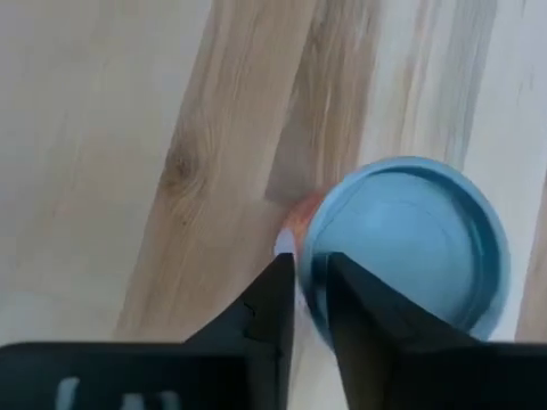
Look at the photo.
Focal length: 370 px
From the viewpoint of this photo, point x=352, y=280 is 8 centimetres away.
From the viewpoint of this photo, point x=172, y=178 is 15 centimetres away.
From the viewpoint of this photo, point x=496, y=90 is 17 centimetres away.
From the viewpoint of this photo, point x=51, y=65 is 15 centimetres away.
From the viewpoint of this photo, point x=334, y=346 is 10 centimetres away.
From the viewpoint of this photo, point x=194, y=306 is 15 centimetres away.
